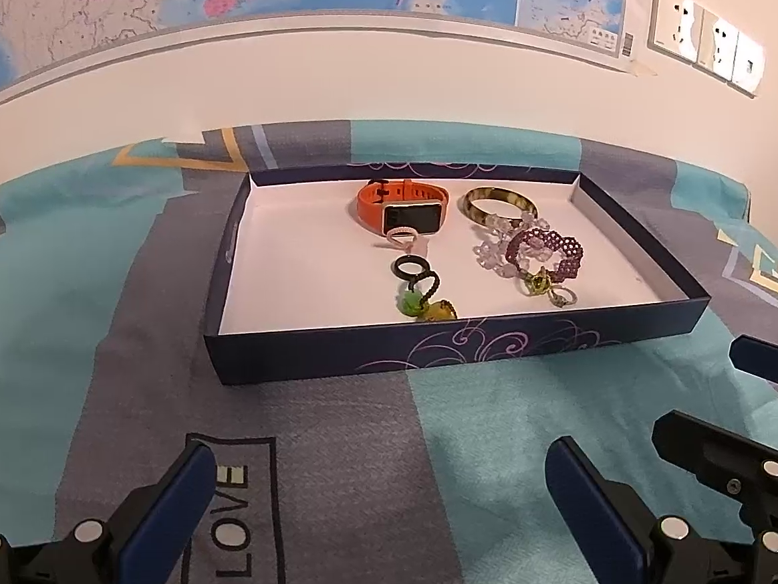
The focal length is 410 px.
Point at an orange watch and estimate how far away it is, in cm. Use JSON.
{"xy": [388, 205], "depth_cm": 26.3}
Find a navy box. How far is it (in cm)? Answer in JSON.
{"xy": [303, 289], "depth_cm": 23.4}
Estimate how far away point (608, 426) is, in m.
0.172
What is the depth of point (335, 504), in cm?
14.5
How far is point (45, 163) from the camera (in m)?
0.320
